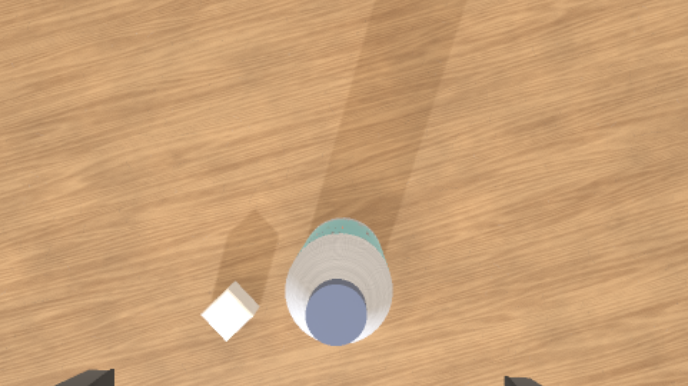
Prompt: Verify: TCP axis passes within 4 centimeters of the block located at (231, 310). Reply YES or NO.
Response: NO

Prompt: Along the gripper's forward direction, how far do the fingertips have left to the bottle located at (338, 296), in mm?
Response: ~114 millimeters

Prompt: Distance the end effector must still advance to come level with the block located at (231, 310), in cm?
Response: ~25.2 centimeters

